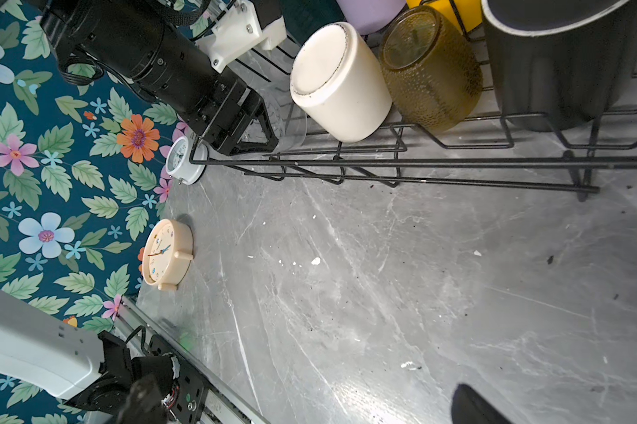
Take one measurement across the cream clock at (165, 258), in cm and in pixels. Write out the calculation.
Physical span ≈ 12.8 cm
Opposite edges: (153, 285), (182, 223)
Apparent span = √((182 - 153)² + (285 - 223)²) = 68 px
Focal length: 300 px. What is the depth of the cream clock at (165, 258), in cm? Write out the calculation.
Distance from the camera = focal length × physical span / apparent span = 300 × 12.8 / 68 = 56.5 cm
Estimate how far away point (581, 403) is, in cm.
19.8
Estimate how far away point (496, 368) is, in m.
0.232
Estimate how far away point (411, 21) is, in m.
0.229
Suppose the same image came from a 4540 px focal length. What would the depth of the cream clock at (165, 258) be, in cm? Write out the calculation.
Distance from the camera = focal length × physical span / apparent span = 4540 × 12.8 / 68 = 854.6 cm
